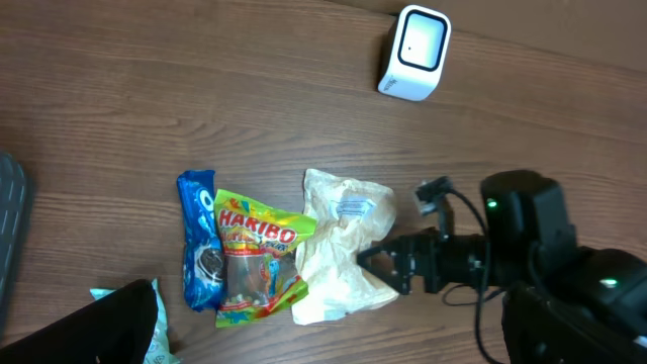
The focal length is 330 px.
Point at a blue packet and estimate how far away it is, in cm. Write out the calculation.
Position in the image: (203, 267)
Edge pixels: (197, 170), (205, 308)
Apparent size = sqrt((205 - 197)^2 + (308 - 170)^2) = 138 px
Actual size ≈ 18.1 cm
Depth = focal length * actual size / apparent size = 330 * 18.1 / 138 = 43.3 cm
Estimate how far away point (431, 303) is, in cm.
51.8
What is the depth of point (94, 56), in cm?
46.8
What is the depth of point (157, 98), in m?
0.477
